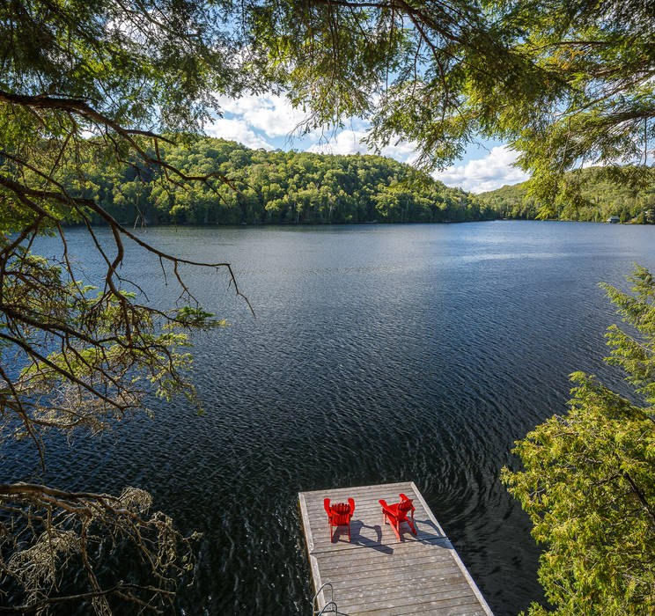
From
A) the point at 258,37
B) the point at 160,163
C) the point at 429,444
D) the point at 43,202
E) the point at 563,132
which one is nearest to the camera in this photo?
the point at 160,163

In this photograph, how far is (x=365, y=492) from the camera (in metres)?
10.4

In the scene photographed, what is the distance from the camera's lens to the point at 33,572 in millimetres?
3867

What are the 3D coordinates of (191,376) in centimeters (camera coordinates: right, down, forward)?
(-568, 285, 1623)

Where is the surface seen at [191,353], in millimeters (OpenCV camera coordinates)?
(-6470, 2157, 18484)

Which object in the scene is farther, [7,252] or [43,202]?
[43,202]

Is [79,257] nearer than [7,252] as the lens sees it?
No

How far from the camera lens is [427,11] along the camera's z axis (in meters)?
3.89

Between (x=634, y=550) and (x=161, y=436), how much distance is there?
12.5 meters

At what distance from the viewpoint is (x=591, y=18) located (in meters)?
4.14

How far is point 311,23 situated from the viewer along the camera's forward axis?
3893mm

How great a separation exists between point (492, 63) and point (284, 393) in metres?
13.4

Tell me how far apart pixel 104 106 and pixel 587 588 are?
772cm

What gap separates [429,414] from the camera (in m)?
14.4

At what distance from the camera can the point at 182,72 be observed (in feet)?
13.6

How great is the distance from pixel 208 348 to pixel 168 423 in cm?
579

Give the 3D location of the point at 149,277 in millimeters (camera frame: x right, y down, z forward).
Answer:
(-13778, -2347, 30031)

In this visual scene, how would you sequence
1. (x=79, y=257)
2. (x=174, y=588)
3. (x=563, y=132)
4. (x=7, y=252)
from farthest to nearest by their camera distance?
(x=79, y=257), (x=174, y=588), (x=563, y=132), (x=7, y=252)

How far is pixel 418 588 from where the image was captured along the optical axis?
301 inches

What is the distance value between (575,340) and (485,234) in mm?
63958

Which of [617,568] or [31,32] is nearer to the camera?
[31,32]

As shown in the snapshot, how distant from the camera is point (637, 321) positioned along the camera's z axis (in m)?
9.55

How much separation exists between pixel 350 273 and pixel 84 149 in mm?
31555
